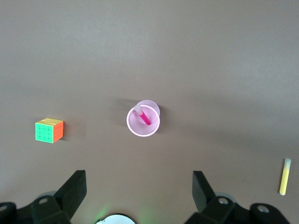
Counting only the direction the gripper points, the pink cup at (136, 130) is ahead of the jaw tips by 35 cm.
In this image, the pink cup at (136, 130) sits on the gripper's left.
